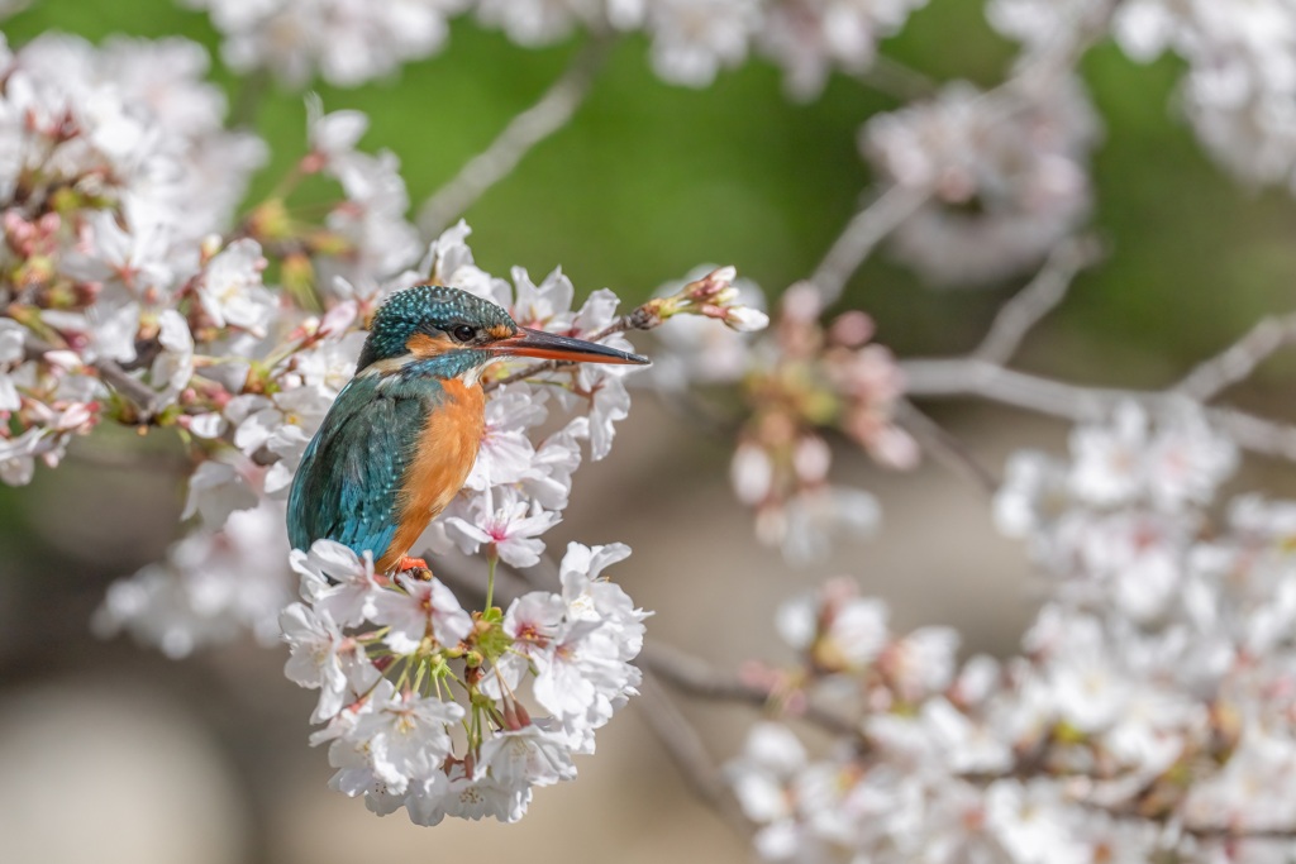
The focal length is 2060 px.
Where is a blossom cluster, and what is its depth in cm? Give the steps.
Pixel: (470, 659)
Endpoints: (287, 676), (638, 681)
Apparent size = √((638 - 287)² + (681 - 676)²) = 351 px
Real size ≈ 7.8 cm
Depth = focal length · real size / apparent size = 2060 · 7.8 / 351 = 45.8 cm
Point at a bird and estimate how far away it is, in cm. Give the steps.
Pixel: (413, 420)
Endpoints: (309, 549), (500, 309)
Apparent size = √((500 - 309)² + (549 - 309)²) = 307 px
Real size ≈ 7.2 cm
Depth = focal length · real size / apparent size = 2060 · 7.2 / 307 = 48.3 cm
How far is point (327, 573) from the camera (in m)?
0.453
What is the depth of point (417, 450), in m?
0.472
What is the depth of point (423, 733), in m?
0.460
